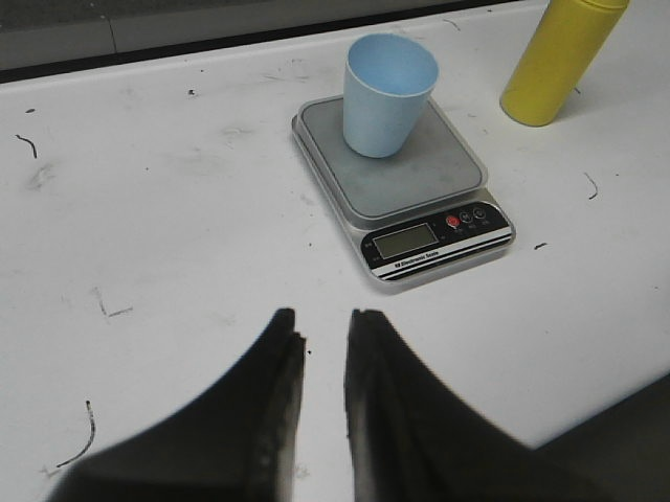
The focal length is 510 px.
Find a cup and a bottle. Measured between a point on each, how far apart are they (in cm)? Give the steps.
Cup: pixel (392, 73), depth: about 44.6 cm
Bottle: pixel (573, 30), depth: about 47.7 cm
Gap in the image plane: about 17.6 cm
Depth gap = 47.7 - 44.6 = 3.1 cm
Straight-line distance = sqrt(gap in the image plane^2 + depth gap^2) = sqrt(17.6^2 + 3.1^2) = 17.9 cm
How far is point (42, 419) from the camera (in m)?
0.33
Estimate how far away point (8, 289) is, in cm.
38.2
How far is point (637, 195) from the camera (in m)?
0.53
